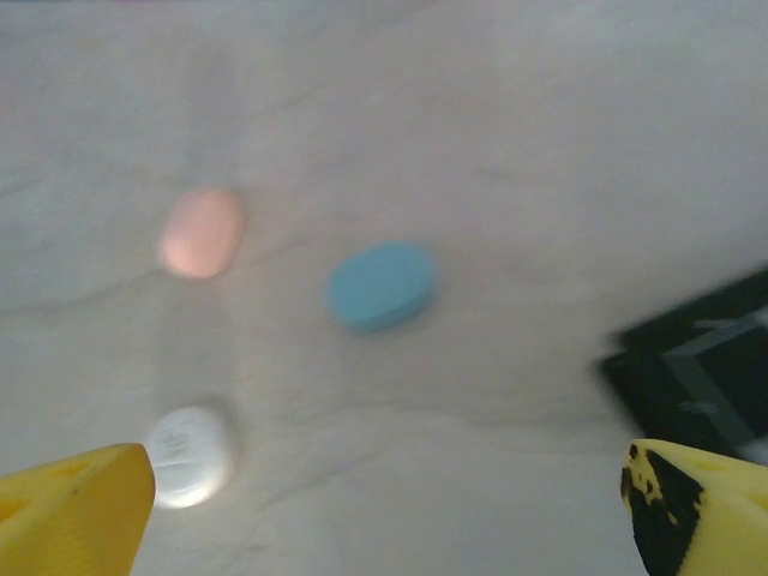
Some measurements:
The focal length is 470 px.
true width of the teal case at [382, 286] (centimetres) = 5.9
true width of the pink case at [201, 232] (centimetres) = 4.5
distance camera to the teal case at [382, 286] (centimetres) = 25.1
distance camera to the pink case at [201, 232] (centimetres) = 28.2
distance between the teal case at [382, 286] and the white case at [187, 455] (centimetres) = 13.7
